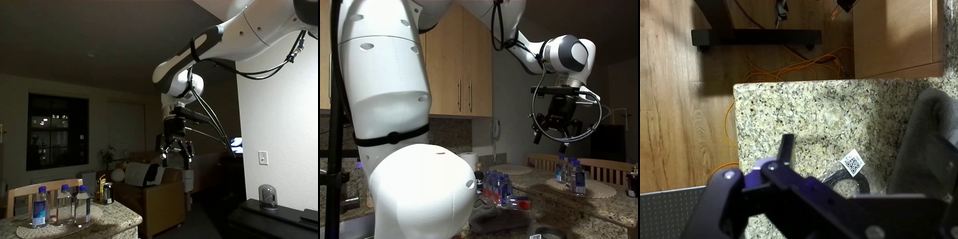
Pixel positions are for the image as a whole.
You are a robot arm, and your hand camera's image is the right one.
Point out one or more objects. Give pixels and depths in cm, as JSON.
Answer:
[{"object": "black coil", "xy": [864, 184], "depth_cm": 60.7}, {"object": "white label", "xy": [852, 162], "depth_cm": 58.0}, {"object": "grey towel", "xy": [921, 142], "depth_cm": 60.0}]

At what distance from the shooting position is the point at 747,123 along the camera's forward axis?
0.56m

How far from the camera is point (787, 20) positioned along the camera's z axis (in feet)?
4.50

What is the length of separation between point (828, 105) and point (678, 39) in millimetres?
1063

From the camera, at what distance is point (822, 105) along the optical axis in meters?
0.58

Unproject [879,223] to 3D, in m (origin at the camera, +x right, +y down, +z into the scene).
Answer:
(0.024, 0.031, 0.071)

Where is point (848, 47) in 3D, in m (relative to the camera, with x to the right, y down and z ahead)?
(0.295, -0.429, 1.426)

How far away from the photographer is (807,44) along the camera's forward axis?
1325mm

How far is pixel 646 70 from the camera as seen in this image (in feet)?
4.24

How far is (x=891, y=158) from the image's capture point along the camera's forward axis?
0.62 meters

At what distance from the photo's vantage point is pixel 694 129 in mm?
1354

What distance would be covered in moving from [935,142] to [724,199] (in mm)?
125

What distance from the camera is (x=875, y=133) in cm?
61.1

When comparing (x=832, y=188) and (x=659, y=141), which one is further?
(x=659, y=141)

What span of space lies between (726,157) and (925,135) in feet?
3.57

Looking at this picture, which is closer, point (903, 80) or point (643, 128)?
point (903, 80)

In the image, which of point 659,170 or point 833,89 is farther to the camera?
point 659,170

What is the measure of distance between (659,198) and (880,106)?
126.2 centimetres
